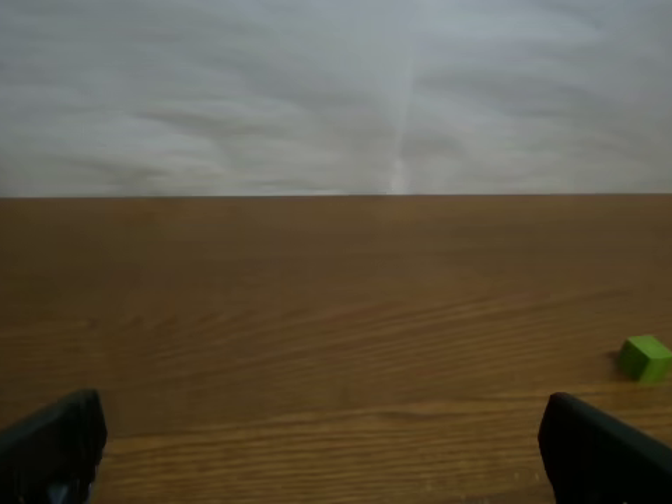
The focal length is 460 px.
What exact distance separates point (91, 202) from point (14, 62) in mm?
180

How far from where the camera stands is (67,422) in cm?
8.5

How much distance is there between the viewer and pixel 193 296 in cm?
42.4

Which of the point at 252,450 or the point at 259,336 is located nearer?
the point at 252,450

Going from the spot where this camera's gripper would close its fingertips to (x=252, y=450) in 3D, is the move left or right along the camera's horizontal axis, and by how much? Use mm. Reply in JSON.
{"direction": "left", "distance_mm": 49}

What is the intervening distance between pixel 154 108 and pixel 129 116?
0.110ft

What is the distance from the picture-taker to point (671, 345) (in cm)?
43.1

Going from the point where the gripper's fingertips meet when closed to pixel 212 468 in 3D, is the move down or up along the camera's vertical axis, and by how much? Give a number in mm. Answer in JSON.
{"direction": "down", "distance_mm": 96}

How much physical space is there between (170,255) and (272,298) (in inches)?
5.35

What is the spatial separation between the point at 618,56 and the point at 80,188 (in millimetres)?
781

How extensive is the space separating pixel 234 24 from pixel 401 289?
14.53 inches

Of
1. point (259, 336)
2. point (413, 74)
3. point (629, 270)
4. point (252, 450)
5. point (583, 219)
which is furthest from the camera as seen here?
point (583, 219)

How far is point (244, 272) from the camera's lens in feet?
1.54

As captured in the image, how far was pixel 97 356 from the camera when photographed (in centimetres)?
34.5

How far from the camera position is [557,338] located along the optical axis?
425 mm

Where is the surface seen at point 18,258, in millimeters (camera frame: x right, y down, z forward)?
(-328, 7, 451)

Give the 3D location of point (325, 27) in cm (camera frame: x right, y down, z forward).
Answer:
(-1.4, -27.9, 56.2)

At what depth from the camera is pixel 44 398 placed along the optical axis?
0.30m

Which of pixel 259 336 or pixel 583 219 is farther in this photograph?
pixel 583 219

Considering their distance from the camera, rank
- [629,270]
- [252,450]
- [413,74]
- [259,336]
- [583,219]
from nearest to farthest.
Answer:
1. [252,450]
2. [259,336]
3. [629,270]
4. [413,74]
5. [583,219]

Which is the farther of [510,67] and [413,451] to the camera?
[510,67]

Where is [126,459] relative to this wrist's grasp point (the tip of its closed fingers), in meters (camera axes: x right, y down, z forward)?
(-0.124, 0.091, 0.174)

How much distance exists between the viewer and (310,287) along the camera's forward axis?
458mm

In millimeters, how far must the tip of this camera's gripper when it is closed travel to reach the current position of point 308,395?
246

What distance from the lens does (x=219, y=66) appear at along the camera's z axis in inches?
21.90

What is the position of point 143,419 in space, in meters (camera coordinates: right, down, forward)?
(-0.129, 0.112, 0.298)

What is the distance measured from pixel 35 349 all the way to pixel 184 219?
25.4cm
